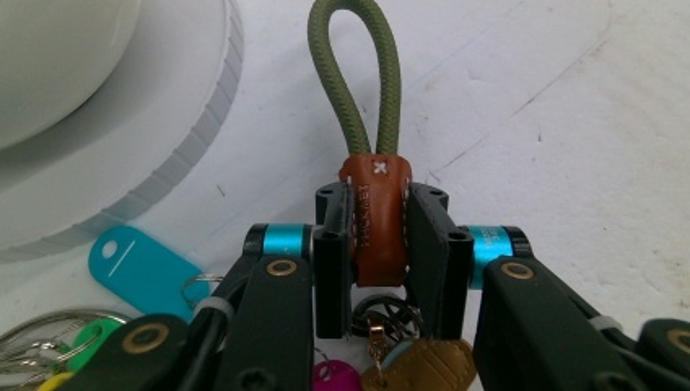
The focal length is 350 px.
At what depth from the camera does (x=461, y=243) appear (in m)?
0.073

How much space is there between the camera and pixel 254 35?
0.510ft

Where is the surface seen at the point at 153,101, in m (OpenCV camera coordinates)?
(-0.071, -0.035, 0.131)

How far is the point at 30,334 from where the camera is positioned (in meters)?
0.118

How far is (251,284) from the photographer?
65mm

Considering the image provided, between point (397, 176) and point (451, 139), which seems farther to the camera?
point (451, 139)

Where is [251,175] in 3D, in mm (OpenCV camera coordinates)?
(-36, -8, 137)

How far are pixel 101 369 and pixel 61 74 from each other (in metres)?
0.084

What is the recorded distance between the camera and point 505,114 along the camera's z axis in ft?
0.472

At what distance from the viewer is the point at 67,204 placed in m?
0.121

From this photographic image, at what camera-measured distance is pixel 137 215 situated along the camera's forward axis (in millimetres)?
132

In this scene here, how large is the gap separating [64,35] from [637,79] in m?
0.204

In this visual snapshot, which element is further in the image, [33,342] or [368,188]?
[33,342]

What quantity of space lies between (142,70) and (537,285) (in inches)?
5.81

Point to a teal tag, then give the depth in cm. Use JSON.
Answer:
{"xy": [139, 264], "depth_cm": 12.4}

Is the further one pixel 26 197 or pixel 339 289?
pixel 26 197

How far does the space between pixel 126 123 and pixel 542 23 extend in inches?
7.02

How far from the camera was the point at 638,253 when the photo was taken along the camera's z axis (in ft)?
0.419
